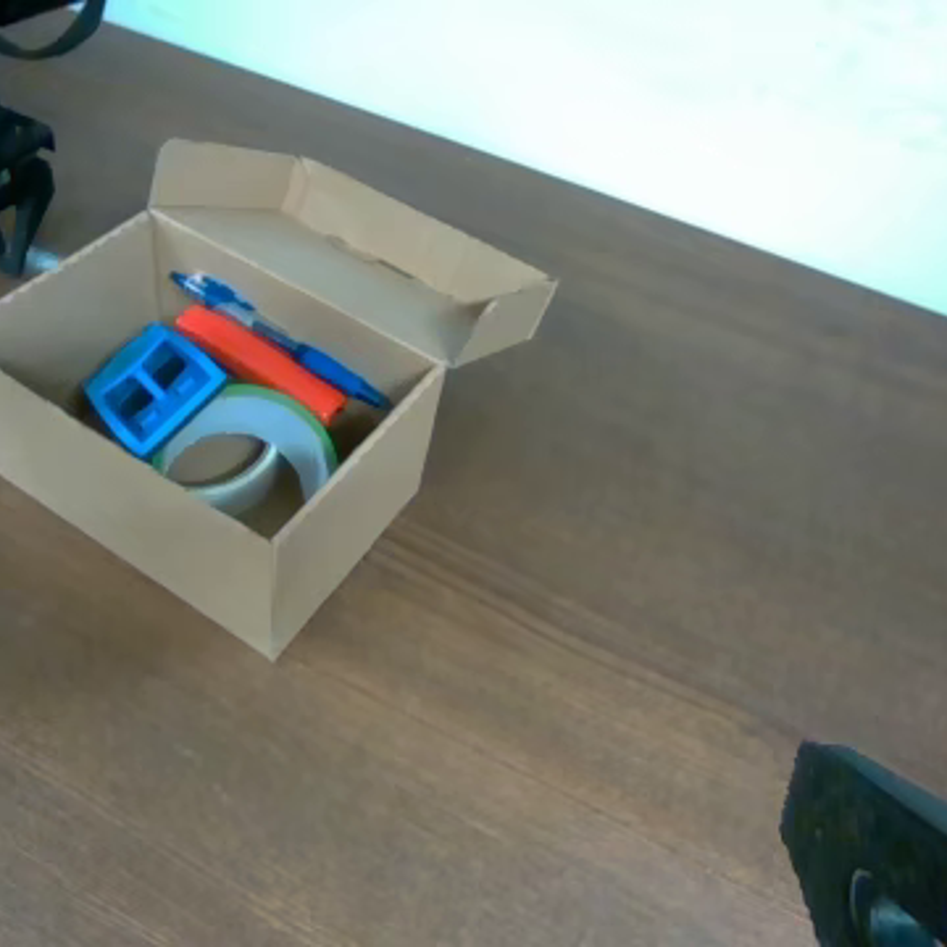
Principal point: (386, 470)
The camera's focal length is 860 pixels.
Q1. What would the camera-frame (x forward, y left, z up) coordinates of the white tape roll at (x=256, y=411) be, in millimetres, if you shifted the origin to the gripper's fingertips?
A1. (325, 64, 64)

